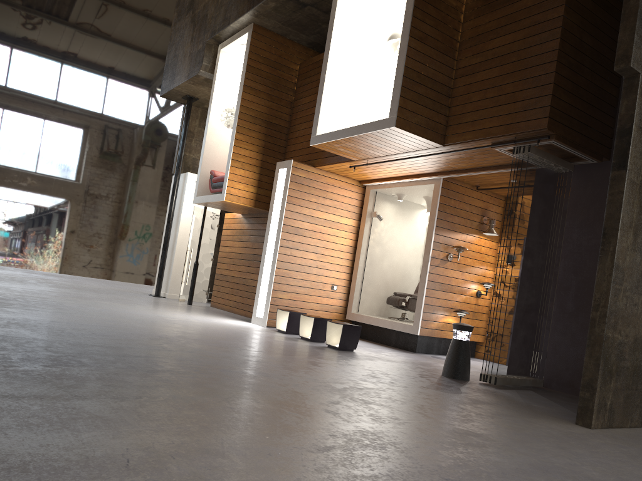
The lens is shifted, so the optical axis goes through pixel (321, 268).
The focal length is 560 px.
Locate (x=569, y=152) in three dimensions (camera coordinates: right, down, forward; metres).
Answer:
(3.09, -1.44, 6.90)

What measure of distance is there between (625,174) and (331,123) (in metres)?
4.88

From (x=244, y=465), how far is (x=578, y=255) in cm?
618

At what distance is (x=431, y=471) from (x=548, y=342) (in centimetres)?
497

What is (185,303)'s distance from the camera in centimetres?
1301

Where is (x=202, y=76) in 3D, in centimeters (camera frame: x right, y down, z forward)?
(-262, -426, 1229)

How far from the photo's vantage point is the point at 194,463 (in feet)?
8.14

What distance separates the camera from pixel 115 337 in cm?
588

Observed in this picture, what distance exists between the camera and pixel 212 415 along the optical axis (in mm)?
3351

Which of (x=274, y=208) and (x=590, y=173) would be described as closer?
(x=590, y=173)

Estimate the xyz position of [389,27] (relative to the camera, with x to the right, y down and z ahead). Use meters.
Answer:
(1.15, -4.07, 9.40)

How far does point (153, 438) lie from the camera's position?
274 cm

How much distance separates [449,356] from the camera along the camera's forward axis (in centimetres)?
697

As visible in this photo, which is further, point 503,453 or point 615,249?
point 615,249

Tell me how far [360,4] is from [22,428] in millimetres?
8426

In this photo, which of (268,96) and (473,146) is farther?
(268,96)

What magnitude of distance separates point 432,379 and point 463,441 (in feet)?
9.49

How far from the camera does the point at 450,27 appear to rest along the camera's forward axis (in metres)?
7.65

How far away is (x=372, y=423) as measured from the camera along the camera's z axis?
381 cm

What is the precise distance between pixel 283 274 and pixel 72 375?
6423mm

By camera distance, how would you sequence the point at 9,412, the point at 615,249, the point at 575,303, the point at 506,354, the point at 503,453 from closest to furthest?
the point at 9,412, the point at 503,453, the point at 615,249, the point at 506,354, the point at 575,303

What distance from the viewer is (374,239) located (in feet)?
36.3

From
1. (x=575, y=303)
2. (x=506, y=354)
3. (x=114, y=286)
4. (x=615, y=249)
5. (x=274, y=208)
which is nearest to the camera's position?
(x=615, y=249)
